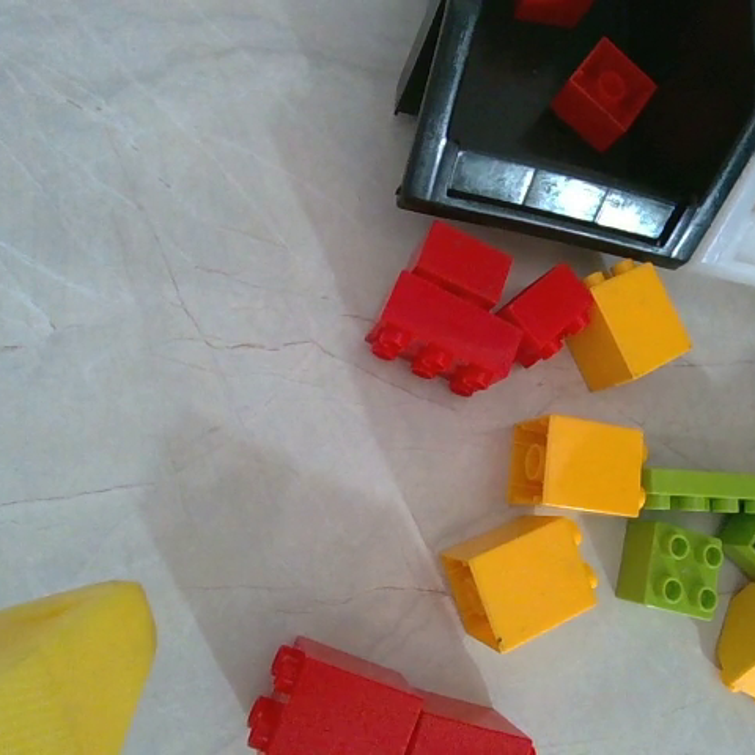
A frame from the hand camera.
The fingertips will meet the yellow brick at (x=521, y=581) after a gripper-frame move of 2.1 cm right, 7.5 cm down and 8.4 cm forward.
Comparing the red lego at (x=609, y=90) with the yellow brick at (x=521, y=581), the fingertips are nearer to the yellow brick.
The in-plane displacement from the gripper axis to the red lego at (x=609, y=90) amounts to 6.5 cm right and 6.8 cm up.
